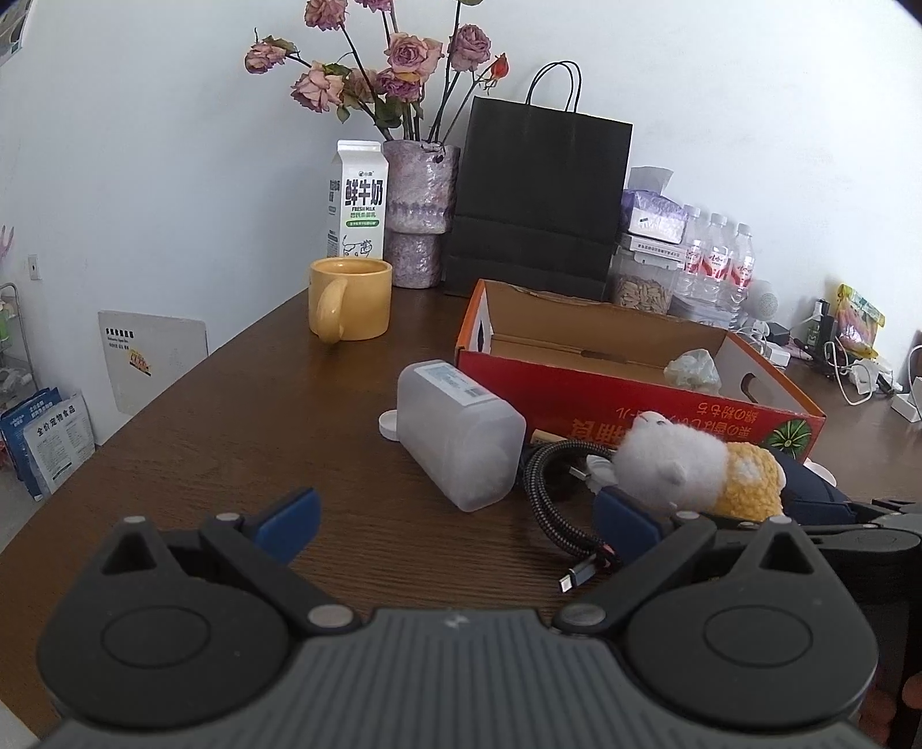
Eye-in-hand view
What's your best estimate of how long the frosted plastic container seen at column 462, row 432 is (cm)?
9.8
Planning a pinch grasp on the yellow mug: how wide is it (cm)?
9.3
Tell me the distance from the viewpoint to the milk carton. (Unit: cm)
55.6
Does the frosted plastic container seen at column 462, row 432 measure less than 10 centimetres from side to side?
yes
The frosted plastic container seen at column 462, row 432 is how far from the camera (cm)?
23.3
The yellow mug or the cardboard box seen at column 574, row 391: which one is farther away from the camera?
yellow mug
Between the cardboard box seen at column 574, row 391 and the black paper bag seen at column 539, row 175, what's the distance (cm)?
45.0
